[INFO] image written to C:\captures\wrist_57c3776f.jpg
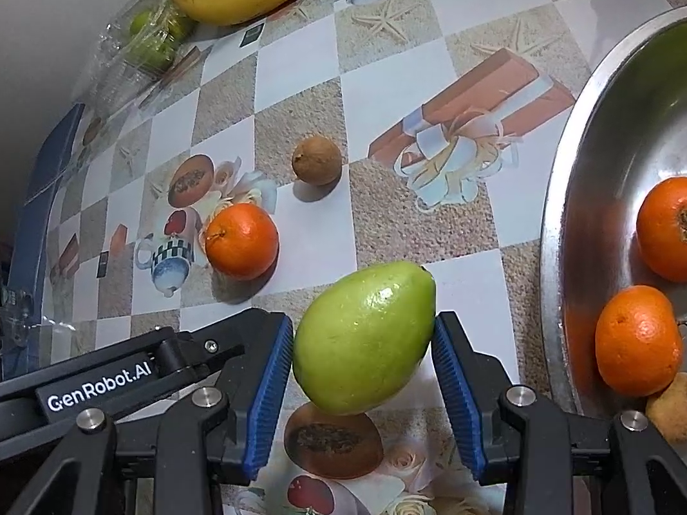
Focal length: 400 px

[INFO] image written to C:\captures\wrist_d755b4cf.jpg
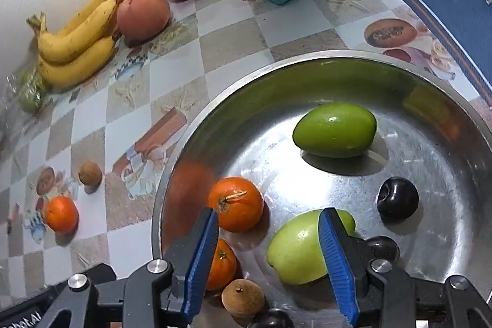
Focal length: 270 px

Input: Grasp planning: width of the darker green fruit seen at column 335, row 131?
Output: About 3.5 cm
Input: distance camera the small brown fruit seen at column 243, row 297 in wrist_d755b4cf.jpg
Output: About 14.6 cm
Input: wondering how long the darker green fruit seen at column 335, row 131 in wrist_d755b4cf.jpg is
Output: About 5.4 cm
